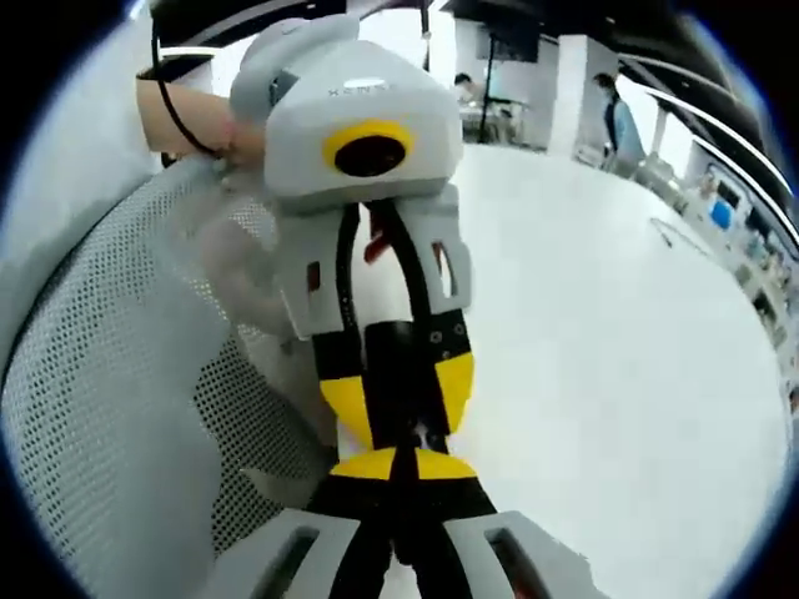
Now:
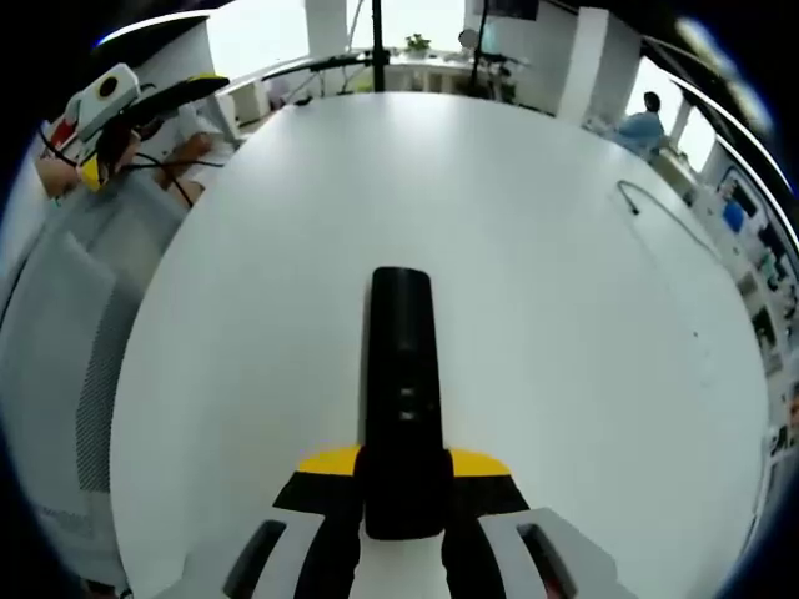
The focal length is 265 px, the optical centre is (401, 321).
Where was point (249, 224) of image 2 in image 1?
hidden
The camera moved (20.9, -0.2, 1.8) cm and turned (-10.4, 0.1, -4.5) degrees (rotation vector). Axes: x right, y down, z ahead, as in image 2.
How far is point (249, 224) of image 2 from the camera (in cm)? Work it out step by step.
Same point in image 1: hidden, so can't triangulate
Depth ≈ 21.2 cm
